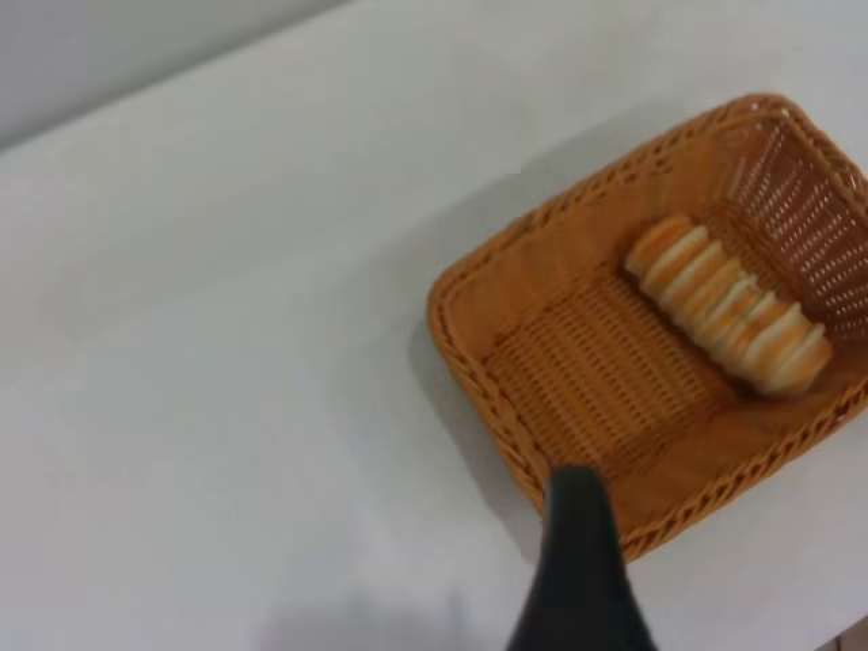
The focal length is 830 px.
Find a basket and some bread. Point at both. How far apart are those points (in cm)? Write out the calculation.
Basket: pixel (577, 373), depth: about 58.2 cm
Bread: pixel (757, 335), depth: about 54.8 cm
Offset across the image: about 11.5 cm
Depth offset = 58.2 - 54.8 = 3.4 cm
Total distance = sqrt(offset across the image^2 + depth offset^2) = sqrt(11.5^2 + 3.4^2) = 12.0 cm
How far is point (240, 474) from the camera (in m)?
0.561
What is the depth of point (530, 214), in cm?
53.7
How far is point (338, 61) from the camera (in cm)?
66.6
